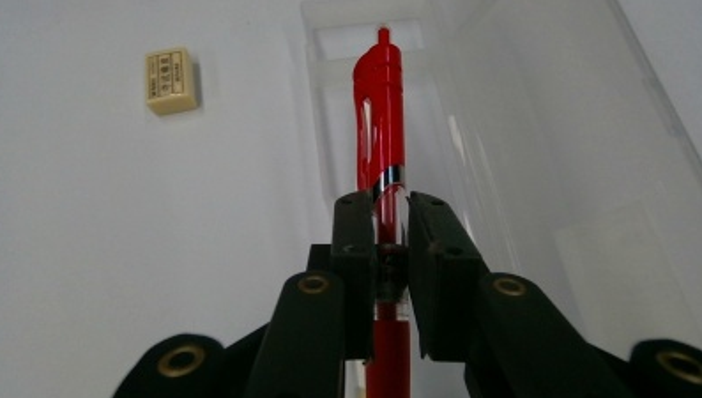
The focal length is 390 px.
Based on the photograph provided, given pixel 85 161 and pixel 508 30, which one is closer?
pixel 85 161

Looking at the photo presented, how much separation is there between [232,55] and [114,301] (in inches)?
5.62

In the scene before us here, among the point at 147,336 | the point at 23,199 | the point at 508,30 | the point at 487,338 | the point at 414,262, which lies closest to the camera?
the point at 487,338

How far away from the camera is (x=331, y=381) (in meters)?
0.049

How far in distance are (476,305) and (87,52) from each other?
25.6 centimetres

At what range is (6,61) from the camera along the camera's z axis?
0.219m

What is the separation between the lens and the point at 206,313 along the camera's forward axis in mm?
171

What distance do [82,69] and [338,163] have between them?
0.159m

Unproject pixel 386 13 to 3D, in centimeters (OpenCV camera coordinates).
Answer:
(2.1, -11.2, 23.0)

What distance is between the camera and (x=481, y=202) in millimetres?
188

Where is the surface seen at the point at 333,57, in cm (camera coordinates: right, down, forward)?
(-1.0, -8.1, 21.9)

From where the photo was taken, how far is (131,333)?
0.169 metres

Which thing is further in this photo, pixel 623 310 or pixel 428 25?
pixel 428 25

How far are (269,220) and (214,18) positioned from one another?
5.27 inches

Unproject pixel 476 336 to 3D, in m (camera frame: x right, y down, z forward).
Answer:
(0.023, 0.025, 0.070)

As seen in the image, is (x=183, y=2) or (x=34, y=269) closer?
(x=34, y=269)

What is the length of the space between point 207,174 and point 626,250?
0.183 meters

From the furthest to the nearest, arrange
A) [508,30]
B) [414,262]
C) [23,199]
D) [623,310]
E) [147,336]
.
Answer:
[508,30] > [23,199] > [147,336] > [623,310] > [414,262]

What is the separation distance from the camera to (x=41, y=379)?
163 millimetres

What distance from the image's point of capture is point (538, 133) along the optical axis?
0.661ft

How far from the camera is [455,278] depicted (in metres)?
0.071

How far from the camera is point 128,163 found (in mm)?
196

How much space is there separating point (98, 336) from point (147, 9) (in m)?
0.188
